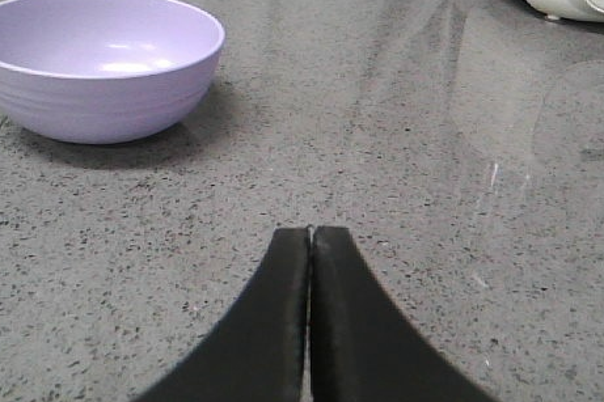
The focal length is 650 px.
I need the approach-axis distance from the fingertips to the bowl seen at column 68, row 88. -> 18.6 centimeters
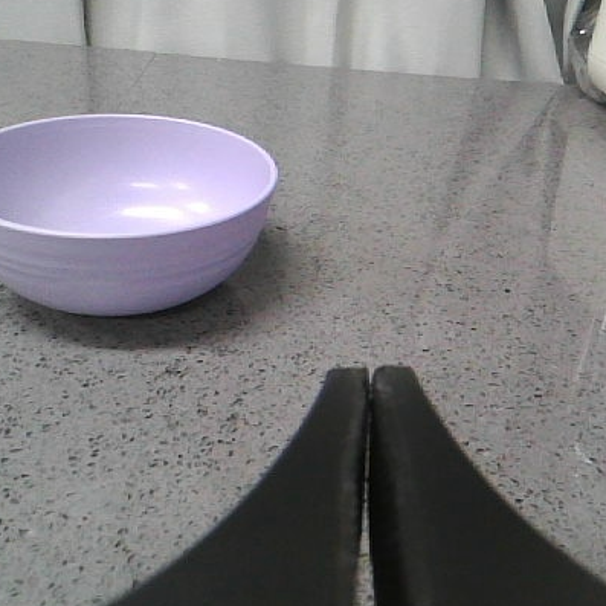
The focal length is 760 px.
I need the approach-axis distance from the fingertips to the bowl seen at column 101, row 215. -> 25.0 centimeters
